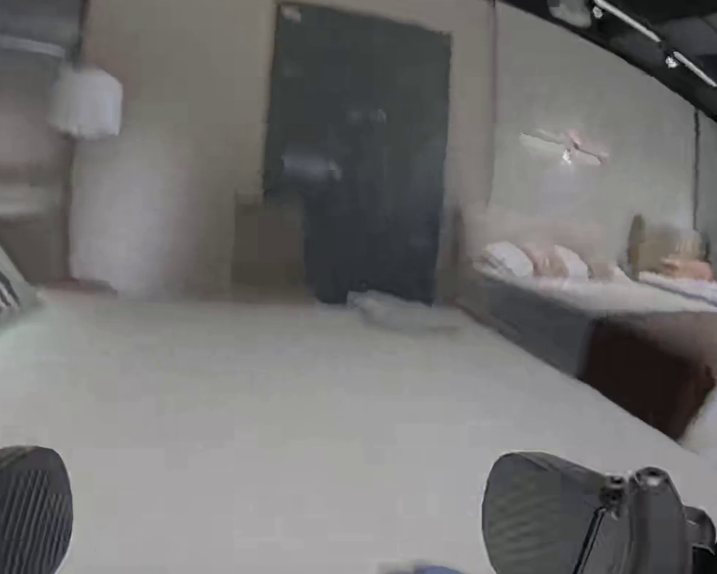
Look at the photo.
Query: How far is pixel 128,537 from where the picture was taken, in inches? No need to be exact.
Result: About 14 inches.
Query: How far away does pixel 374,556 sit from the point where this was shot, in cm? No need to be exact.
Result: About 41 centimeters.
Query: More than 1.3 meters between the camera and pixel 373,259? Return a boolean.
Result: True
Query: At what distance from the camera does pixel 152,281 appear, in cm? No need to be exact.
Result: About 264 centimeters.
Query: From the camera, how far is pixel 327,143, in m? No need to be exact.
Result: About 2.84 meters.
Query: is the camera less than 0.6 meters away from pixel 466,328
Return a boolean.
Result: False
